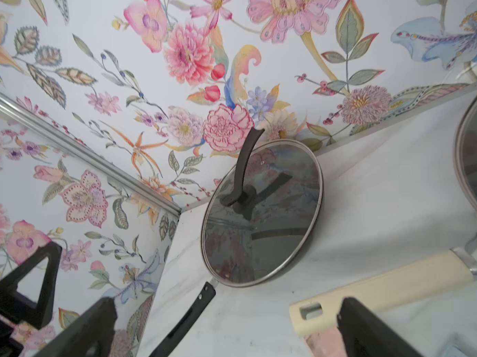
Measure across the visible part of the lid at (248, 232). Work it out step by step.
True size ≈ 29.9 cm
Edges: (220, 281), (302, 144)
Size in the image = √((302 − 220)² + (281 − 144)²) = 160 px
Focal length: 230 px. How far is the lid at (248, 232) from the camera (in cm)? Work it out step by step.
Distance from the camera = focal length × true size ÷ size in the image = 230 × 29.9 ÷ 160 = 43.0 cm
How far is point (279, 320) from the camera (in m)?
0.41
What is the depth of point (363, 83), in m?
0.45
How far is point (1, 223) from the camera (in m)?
0.59
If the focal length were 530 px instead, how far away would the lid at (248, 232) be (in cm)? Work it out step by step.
Distance from the camera = focal length × true size ÷ size in the image = 530 × 29.9 ÷ 160 = 99.0 cm
